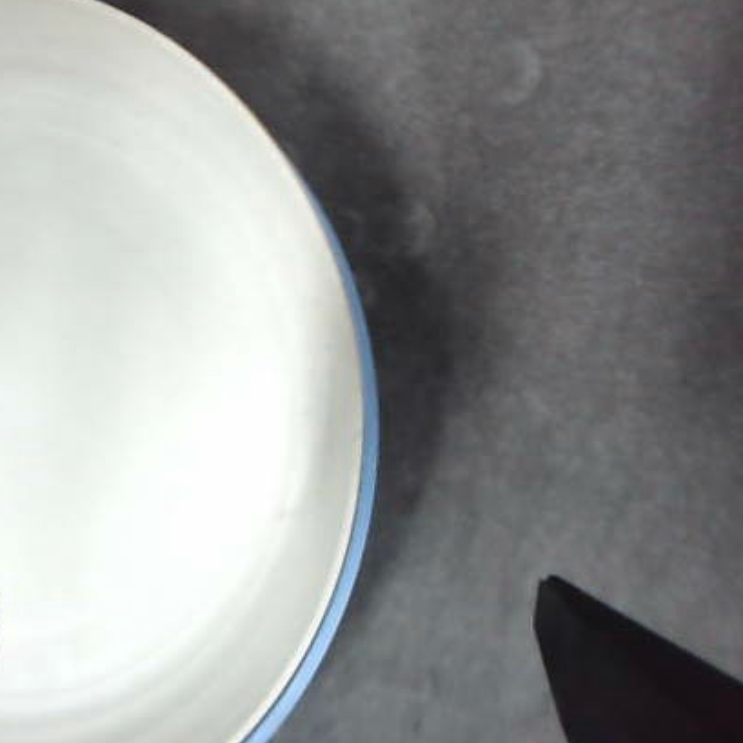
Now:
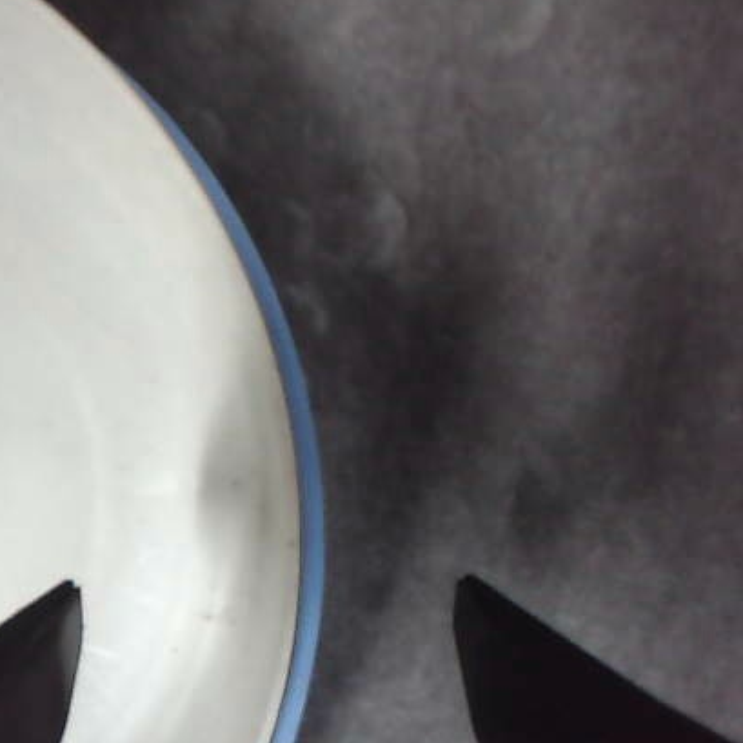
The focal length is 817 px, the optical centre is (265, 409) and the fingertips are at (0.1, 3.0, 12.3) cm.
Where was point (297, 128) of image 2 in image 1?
[354, 155]
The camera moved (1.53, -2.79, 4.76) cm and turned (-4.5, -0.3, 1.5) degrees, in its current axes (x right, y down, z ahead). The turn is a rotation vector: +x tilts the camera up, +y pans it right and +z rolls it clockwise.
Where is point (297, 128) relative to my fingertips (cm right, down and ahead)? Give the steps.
Match in image 1: (354, 155)
Lens distortion: small
With the camera's turn undone = (354, 155) rotated by (4.5, 0.3, -1.5) degrees = (353, 80)
Disparity in x = 353 - 297 = 56 px
Pixels from centre = 353 - 265 = 88 px
Depth = (focal length * move right - pixels from centre * move ahead) / disparity = (817 * 1.53 - 88 * 4.76) / 56 = (1250.01 - 418.88) / 56 = 831.13 / 56 = 14.8 cm
Right of the camera = (x - centre x) * depth / focal length = (297 - 265) * 14.8 / 817 = 0.6 cm
Down from the camera = (y - centre y) * depth / focal length = (128 - 409) * 14.8 / 817 = -5.1 cm
Offset = (right, down, depth) - fingertips = (0.6, -5.1, 14.8) - (0.1, 3.0, 12.3) = (0.5, -8.1, 2.5) cm
Is that point where the fingertips would close? no
